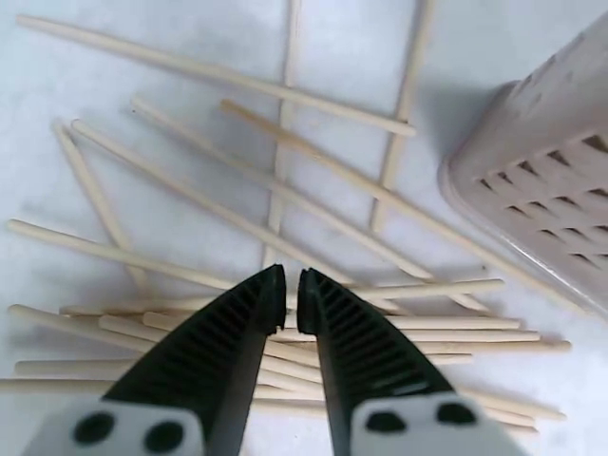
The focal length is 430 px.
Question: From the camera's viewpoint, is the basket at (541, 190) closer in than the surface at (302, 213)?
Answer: yes

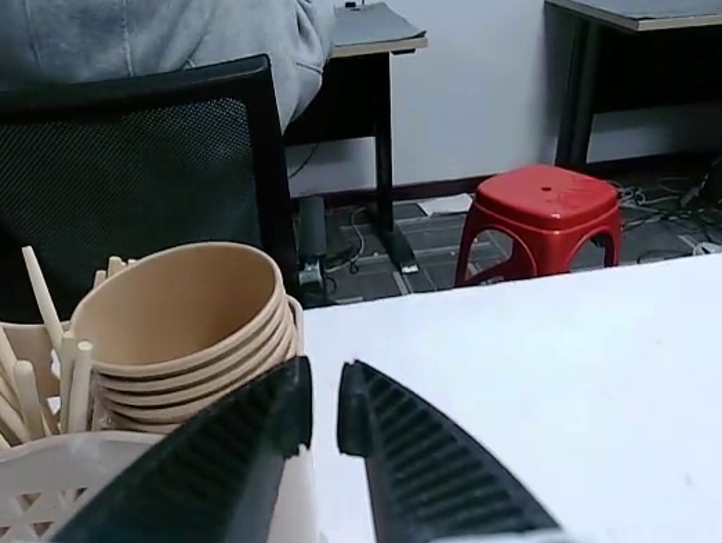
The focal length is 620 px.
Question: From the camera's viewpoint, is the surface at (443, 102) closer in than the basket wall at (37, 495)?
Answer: no

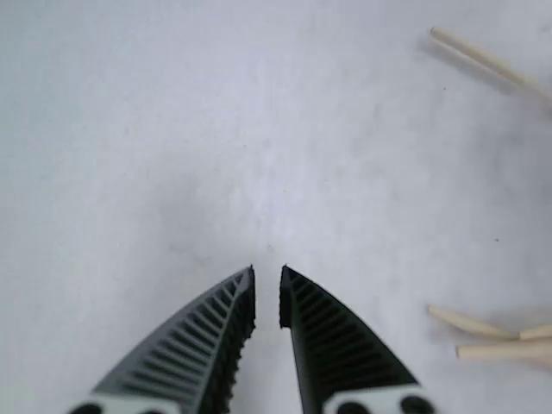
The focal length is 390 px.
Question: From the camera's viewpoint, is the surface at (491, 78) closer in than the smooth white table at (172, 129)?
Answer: yes

